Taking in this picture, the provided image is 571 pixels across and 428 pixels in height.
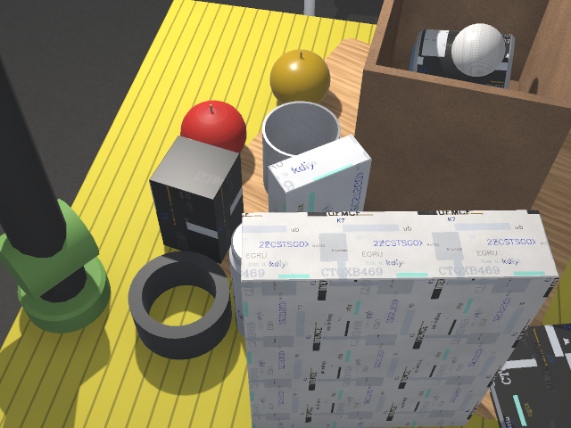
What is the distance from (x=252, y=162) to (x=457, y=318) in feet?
1.435

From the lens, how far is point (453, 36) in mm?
785

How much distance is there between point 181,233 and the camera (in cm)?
74.7

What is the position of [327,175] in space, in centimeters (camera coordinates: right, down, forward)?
(3.8, -3.4, 60.0)

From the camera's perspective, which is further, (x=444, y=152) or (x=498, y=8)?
(x=498, y=8)

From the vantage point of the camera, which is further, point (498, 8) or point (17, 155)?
point (498, 8)

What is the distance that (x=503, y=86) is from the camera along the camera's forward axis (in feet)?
2.539

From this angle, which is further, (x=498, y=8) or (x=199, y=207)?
(x=498, y=8)

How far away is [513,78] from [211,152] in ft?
1.593

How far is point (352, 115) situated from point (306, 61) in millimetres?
101

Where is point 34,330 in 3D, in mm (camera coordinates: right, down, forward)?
(-266, 123, 716)

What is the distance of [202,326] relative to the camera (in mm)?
667

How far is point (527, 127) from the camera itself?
644 millimetres

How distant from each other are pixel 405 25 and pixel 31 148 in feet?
1.903

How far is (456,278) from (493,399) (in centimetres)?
29.2

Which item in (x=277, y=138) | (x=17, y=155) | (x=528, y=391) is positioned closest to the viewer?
(x=17, y=155)

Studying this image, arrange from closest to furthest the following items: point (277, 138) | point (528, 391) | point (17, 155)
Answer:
point (17, 155) → point (528, 391) → point (277, 138)

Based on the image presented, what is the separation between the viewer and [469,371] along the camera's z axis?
55.5cm

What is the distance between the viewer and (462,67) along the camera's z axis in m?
0.734

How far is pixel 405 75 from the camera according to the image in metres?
0.638

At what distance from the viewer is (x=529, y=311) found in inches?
18.73

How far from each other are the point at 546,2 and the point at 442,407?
0.537 metres

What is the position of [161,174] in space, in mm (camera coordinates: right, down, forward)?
(-128, -41, 694)
